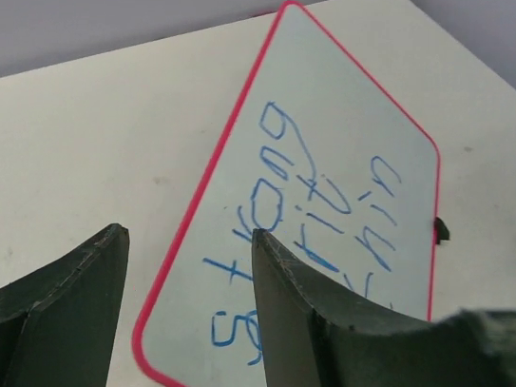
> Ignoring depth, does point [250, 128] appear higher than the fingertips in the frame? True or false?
true
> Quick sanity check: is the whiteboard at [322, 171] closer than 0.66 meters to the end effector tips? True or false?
true
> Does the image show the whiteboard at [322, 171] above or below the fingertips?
above
